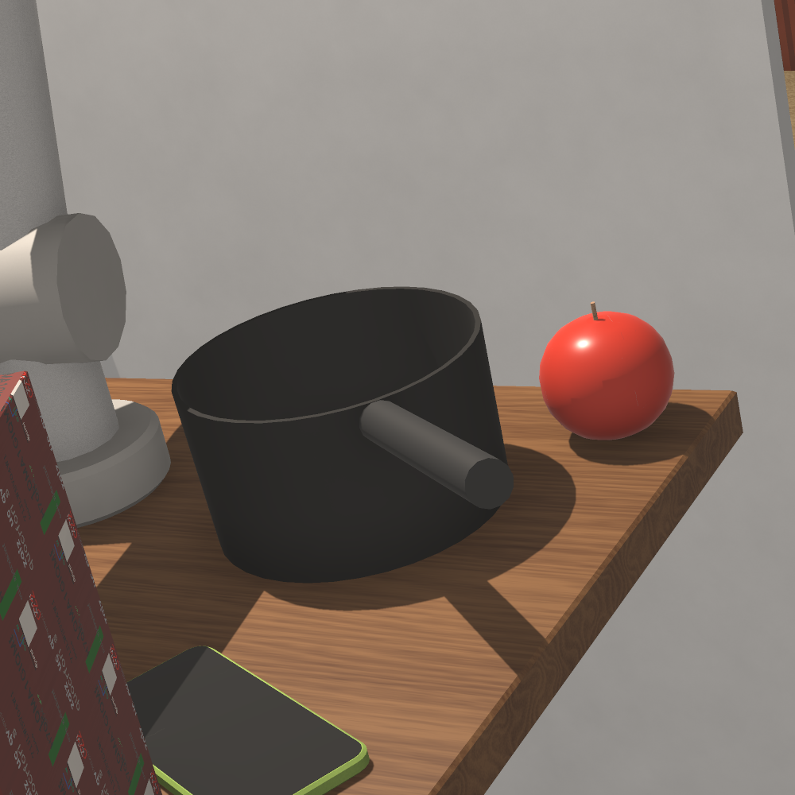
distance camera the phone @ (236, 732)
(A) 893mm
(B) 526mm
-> A
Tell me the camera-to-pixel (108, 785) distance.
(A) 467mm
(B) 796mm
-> B
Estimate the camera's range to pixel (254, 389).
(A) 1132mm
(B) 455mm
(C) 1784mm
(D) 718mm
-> A
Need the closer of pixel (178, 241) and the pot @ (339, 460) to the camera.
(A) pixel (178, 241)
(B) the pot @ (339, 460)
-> B
